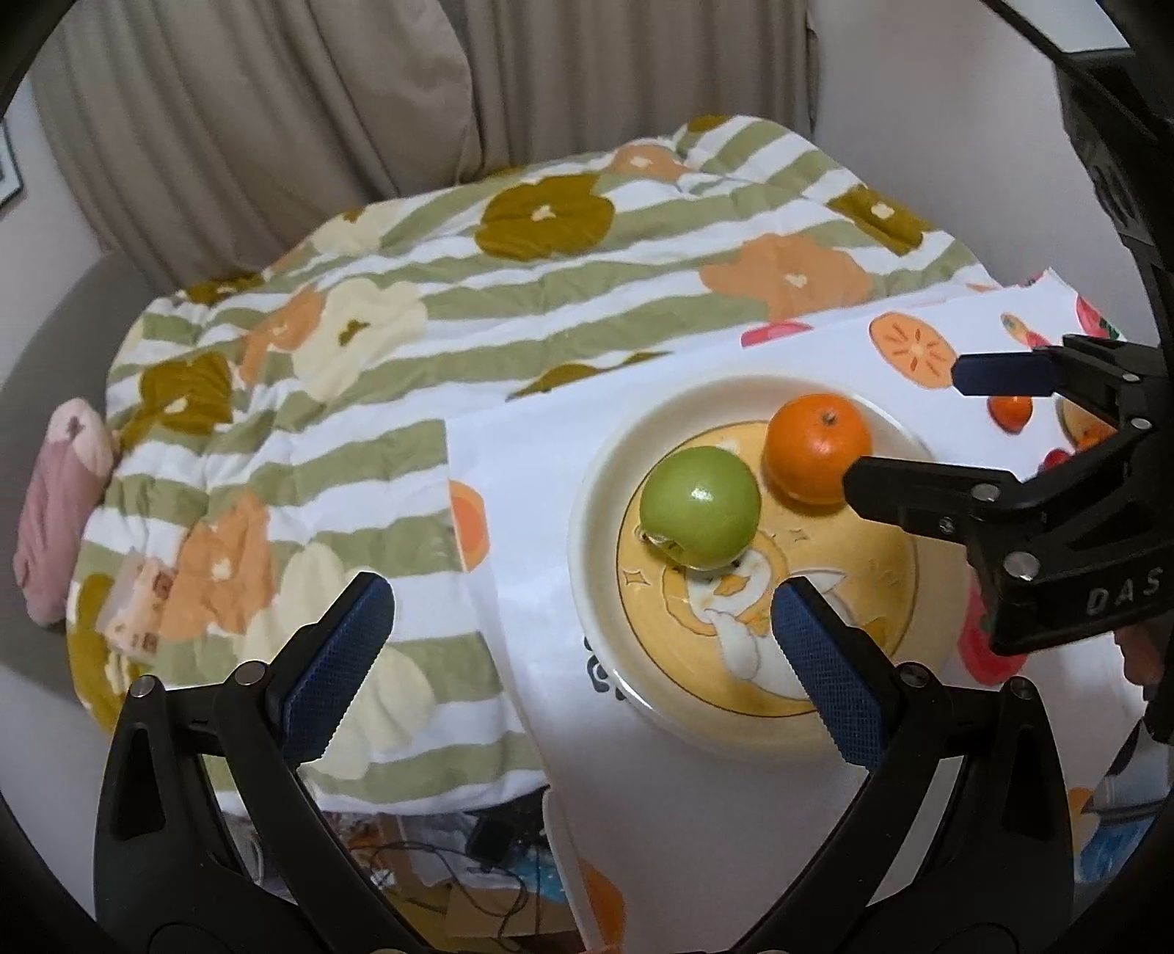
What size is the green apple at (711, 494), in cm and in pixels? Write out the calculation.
Physical size ~ 5.4 cm
Endpoints: (663, 554), (740, 459)
Size in the image = sqrt((740 - 663)**2 + (554 - 459)**2) = 122 px
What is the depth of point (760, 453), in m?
0.24
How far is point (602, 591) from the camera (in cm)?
19.2
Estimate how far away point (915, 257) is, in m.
0.60
